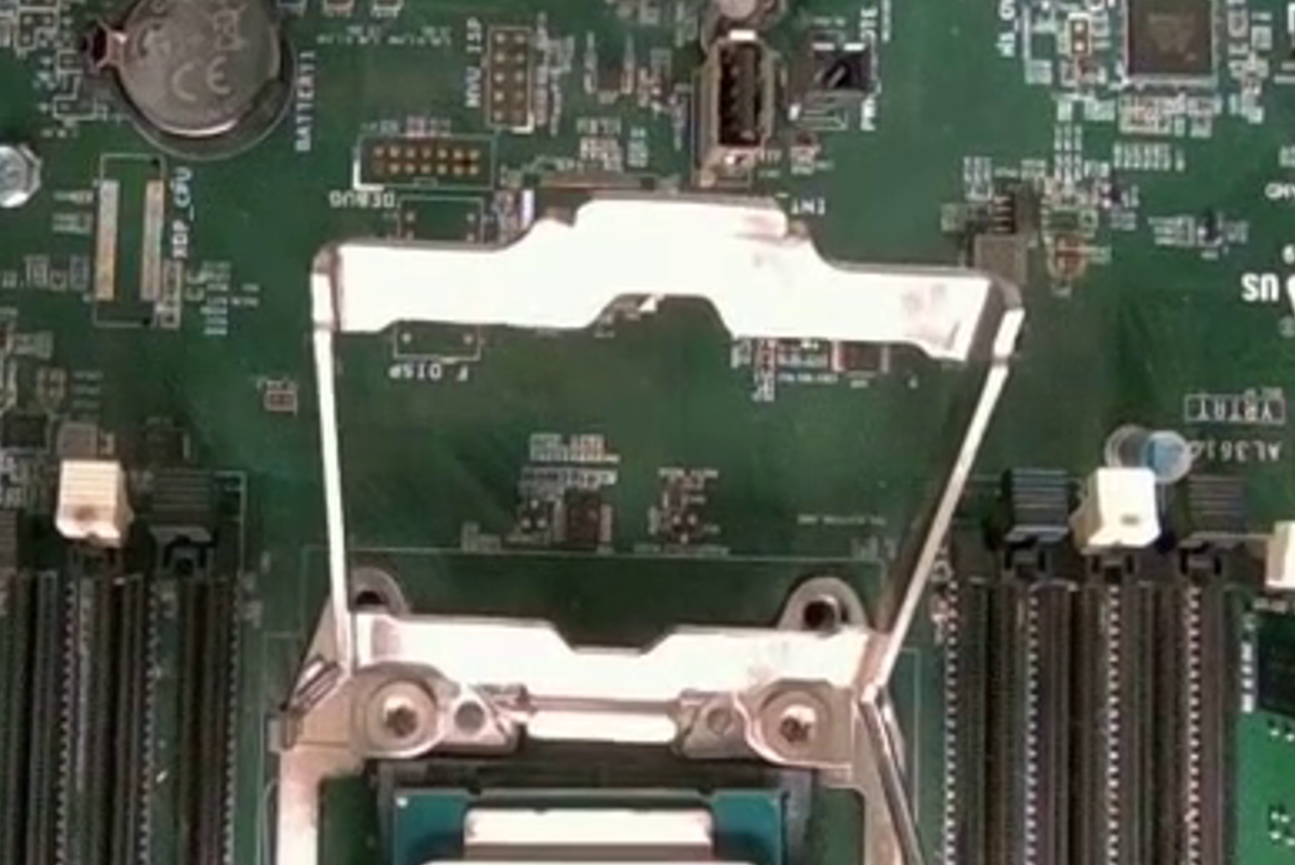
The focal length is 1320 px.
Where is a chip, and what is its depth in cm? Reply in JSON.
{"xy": [1163, 18], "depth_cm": 16.8}
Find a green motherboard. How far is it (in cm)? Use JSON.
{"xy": [1259, 168], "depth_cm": 16.7}
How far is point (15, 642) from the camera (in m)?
0.158
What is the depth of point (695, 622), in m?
0.162
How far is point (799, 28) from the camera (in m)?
0.167
